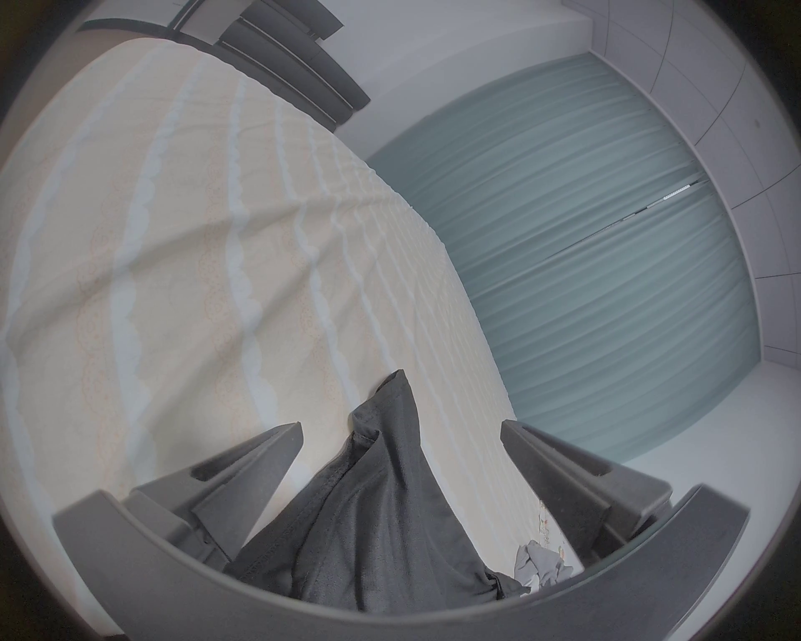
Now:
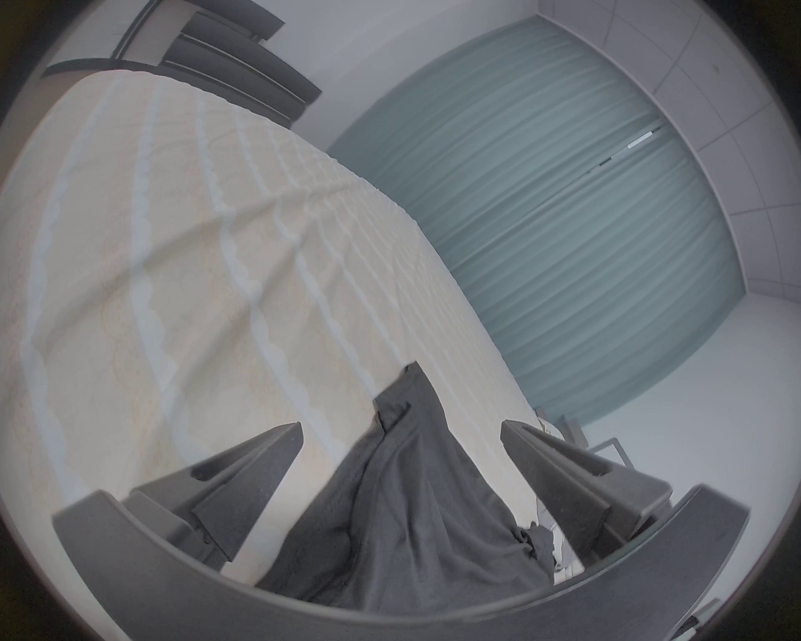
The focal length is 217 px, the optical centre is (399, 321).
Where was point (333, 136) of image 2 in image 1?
[374, 147]
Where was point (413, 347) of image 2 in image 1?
[421, 387]
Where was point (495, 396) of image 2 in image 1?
[495, 441]
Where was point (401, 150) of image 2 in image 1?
[439, 171]
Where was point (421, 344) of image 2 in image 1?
[430, 385]
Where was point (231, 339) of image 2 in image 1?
[215, 371]
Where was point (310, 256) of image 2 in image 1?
[327, 275]
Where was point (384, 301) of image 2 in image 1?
[398, 334]
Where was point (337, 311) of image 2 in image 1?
[345, 344]
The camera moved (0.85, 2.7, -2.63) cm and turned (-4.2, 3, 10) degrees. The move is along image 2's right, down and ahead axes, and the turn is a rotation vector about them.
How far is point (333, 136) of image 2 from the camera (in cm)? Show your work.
In image 1: (374, 147)
Lens distortion: too large to triangulate
Estimated depth ≈ 162.9 cm
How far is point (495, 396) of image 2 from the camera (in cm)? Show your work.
In image 1: (495, 441)
Lens distortion: too large to triangulate
Estimated depth ≈ 59.3 cm
